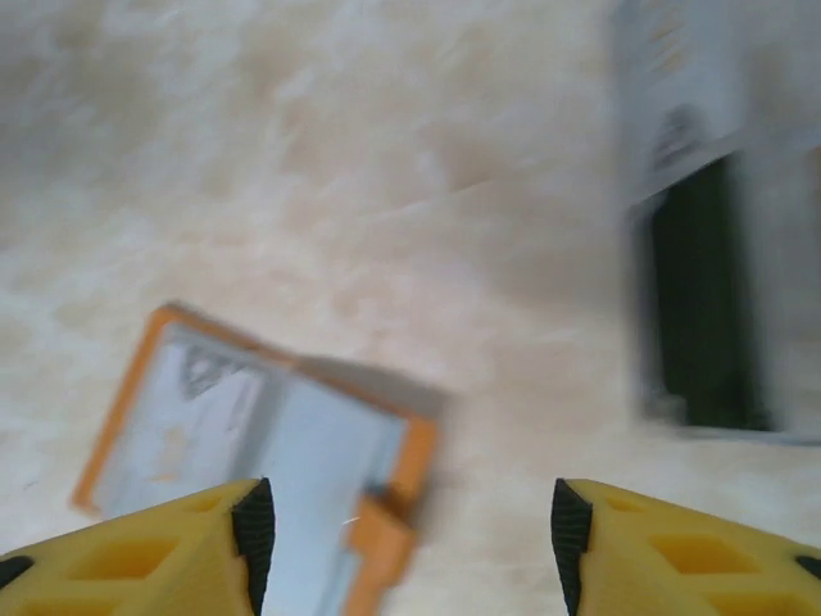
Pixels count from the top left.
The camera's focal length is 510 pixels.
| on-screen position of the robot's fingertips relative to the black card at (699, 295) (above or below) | below |
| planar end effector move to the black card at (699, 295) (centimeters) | 10.0 to the right; 0.3 up |
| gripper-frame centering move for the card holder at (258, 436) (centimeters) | 6.7 to the left; 7.4 down |
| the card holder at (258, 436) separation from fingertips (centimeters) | 14.7 |
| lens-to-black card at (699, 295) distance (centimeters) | 17.3 |
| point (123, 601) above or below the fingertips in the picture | below |
